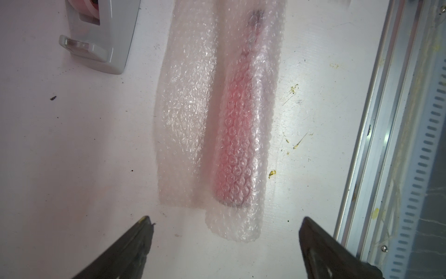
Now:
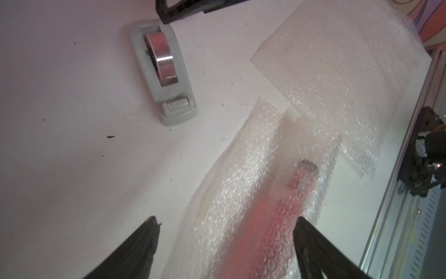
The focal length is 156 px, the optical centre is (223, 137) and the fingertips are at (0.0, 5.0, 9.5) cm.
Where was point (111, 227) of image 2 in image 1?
[98, 169]
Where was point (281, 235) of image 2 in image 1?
[239, 109]
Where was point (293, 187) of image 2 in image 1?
[241, 53]
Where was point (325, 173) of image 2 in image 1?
[271, 19]
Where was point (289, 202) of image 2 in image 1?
[243, 72]
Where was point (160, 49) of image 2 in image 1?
out of view
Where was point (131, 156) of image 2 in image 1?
[80, 106]
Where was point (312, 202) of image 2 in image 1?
[264, 60]
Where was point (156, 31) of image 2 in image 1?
out of view
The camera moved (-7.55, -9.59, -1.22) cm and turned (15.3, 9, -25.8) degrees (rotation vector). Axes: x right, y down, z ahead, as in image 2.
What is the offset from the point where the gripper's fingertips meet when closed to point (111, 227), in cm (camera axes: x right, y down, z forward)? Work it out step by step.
In image 1: (98, 169)
Lens distortion: small
Without the rotation = (98, 169) rotated by (-15.3, -9, 25.8) degrees = (32, 144)
Disparity in y = 144 - 227 = -83 px
Pixels from centre = 144 - 137 = 7 px
Depth = (focal length · move down - pixels from centre · move ahead) / disparity = (156 · (-9.59) - 7 · (-1.22)) / (-83) = (-1496.04 - (-8.54)) / (-83) = -1487.5 / (-83) = 17.9 cm
Right of the camera ≈ -12.9 cm
Down from the camera ≈ 9.7 cm
From the fingertips = (right, down, depth) - fingertips = (-12.9, 9.7, 17.9) - (0.0, 5.0, 9.5) = (-12.9, 4.7, 8.4) cm
Would closing now pinch that exact spot? no
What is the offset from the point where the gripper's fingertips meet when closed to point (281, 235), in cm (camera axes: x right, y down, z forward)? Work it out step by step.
In image 1: (239, 109)
Lens distortion: small, but non-square pixels can throw off triangulation
Depth ≈ 18.9 cm
Right of the camera ≈ 7.1 cm
Down from the camera ≈ 11.1 cm
From the fingertips = (right, down, depth) - fingertips = (7.1, 11.1, 18.9) - (0.0, 5.0, 9.5) = (7.1, 6.1, 9.4) cm
Would closing now pinch that exact spot? no
